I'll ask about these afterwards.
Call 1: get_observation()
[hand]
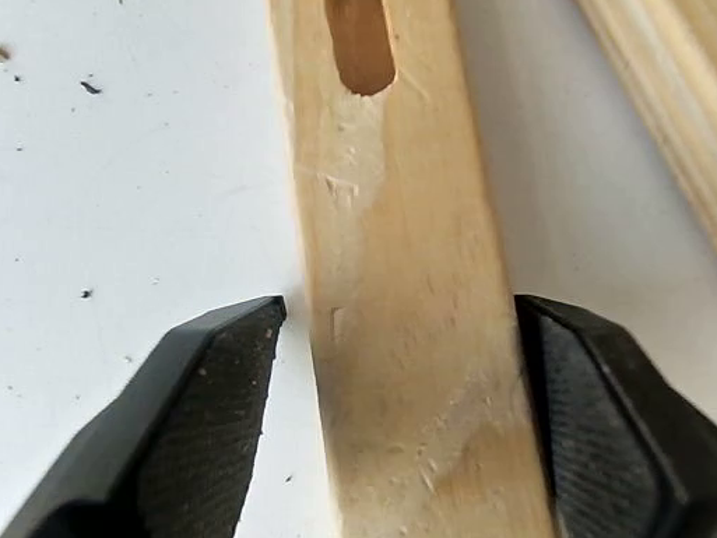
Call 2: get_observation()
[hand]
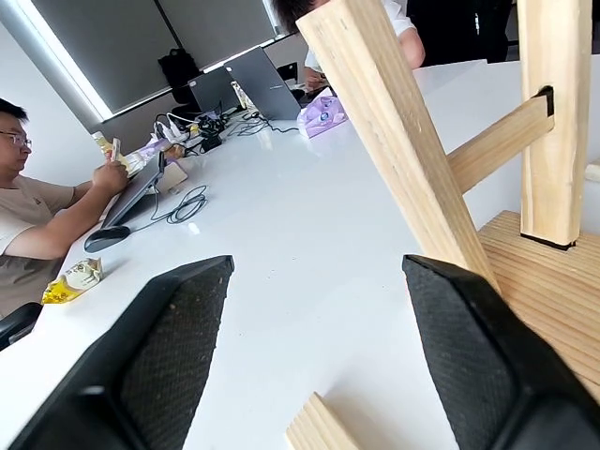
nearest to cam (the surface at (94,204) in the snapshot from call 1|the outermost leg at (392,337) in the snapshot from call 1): The outermost leg at (392,337) in the snapshot from call 1
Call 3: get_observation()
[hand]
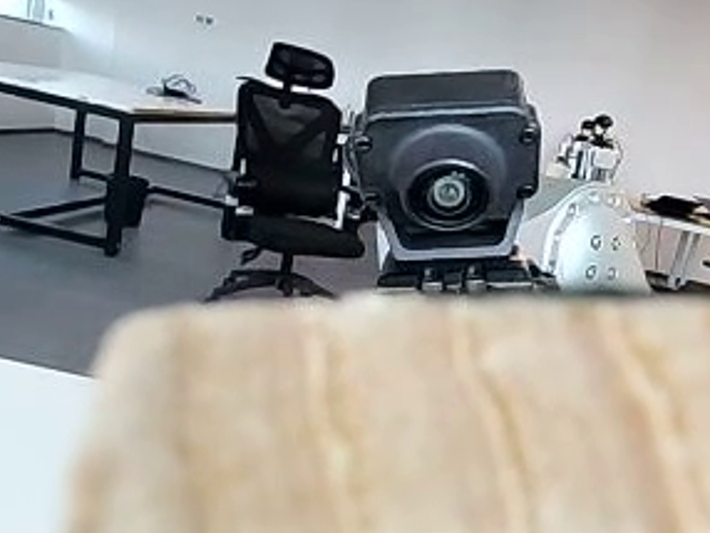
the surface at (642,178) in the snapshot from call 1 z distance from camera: 10.1 cm
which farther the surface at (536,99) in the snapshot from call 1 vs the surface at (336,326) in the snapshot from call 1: The surface at (536,99) in the snapshot from call 1
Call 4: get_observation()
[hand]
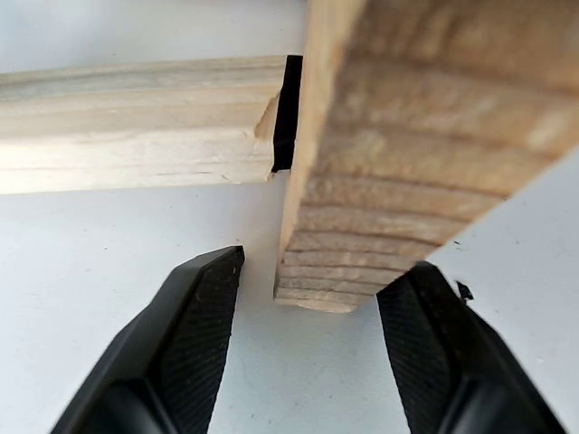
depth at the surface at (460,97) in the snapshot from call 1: 8.6 cm
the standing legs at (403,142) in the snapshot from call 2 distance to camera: 13.4 cm
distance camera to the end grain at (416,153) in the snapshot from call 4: 3.7 cm
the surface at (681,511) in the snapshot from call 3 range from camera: 5.3 cm
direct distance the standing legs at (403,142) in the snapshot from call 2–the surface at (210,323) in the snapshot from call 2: 11.5 cm
